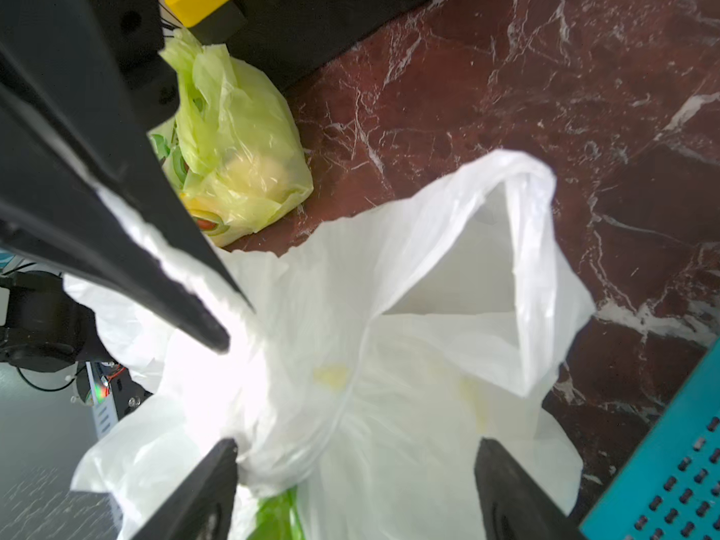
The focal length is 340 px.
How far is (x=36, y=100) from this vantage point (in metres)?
0.06

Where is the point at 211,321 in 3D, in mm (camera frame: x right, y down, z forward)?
(-33, 11, 77)

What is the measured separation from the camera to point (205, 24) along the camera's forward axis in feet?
1.13

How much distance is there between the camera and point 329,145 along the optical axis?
408 mm

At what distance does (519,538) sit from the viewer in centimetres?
7.5

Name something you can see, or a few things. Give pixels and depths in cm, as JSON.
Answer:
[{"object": "free handle", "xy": [524, 225], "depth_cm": 8.6}]

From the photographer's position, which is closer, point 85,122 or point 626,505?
point 85,122

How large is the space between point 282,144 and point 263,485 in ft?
1.04

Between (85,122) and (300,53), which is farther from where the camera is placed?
(300,53)

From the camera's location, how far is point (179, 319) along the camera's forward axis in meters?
0.07

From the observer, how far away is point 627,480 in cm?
16.1

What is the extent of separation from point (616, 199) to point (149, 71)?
0.33 meters

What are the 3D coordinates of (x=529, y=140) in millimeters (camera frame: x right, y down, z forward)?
(157, -112, 318)

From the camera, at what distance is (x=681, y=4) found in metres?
0.30

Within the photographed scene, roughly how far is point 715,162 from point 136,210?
37.4 centimetres

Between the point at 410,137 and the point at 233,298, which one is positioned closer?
the point at 233,298

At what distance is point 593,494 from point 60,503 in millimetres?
585

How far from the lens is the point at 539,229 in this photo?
84 millimetres
